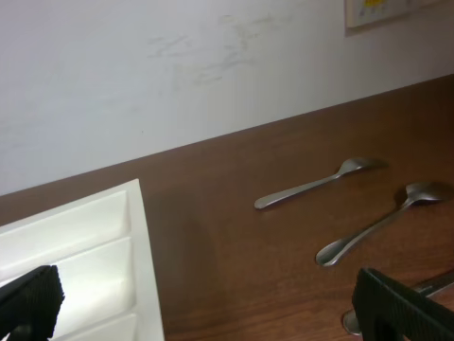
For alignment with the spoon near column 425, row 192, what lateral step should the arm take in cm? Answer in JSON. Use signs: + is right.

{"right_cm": 24.9}

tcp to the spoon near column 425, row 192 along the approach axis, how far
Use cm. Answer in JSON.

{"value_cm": 23.4}

